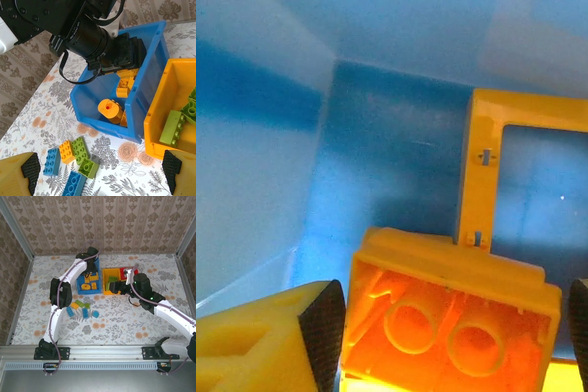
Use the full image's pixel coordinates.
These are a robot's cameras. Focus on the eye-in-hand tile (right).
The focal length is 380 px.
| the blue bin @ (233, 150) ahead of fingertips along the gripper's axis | 1.3 cm |
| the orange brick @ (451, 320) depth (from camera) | 10.1 cm |
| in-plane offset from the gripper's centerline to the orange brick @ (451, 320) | left: 0.1 cm / down: 1.1 cm |
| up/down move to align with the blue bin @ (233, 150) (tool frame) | up: 3.5 cm |
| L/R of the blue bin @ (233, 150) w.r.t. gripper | left |
